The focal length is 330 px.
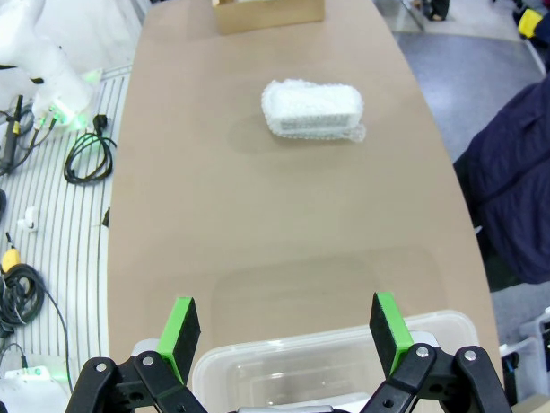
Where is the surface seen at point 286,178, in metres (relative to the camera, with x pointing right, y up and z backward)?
(0.019, 0.045, -0.520)

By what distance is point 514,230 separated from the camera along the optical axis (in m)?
0.514

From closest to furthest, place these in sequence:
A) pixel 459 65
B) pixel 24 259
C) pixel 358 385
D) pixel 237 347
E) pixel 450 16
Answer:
1. pixel 237 347
2. pixel 358 385
3. pixel 24 259
4. pixel 459 65
5. pixel 450 16

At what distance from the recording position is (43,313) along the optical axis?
59.2cm

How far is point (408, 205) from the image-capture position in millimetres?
485

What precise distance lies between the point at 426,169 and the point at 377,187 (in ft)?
0.320

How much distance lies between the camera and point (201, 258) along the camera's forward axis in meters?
0.480

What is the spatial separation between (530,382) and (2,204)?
2.100m

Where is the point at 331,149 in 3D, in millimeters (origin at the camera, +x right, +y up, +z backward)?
(94, 95, -533)

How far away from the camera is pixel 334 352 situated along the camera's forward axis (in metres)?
0.414

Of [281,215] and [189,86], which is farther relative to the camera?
[189,86]

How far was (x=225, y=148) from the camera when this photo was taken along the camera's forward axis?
0.551 m

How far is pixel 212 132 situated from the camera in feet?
1.861

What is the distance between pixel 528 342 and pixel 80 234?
1.667 m

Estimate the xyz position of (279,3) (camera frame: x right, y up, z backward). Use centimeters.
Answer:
(0.8, 43.6, -61.0)

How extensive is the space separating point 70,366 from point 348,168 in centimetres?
68.7

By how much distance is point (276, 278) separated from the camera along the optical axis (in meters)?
0.459

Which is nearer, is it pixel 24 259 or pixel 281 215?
pixel 281 215

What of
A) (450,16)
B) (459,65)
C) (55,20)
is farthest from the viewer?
(450,16)

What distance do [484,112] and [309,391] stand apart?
6.308 feet

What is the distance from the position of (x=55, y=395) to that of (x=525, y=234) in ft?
3.243

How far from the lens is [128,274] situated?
47.9cm

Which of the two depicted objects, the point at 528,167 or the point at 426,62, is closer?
the point at 528,167
